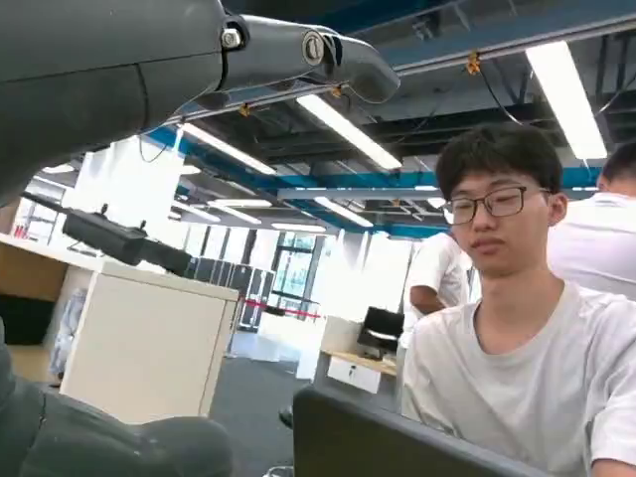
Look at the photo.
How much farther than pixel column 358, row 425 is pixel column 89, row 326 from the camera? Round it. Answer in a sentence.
How much farther pixel column 89, row 326 is than pixel column 358, row 425 from the camera: 14 inches.
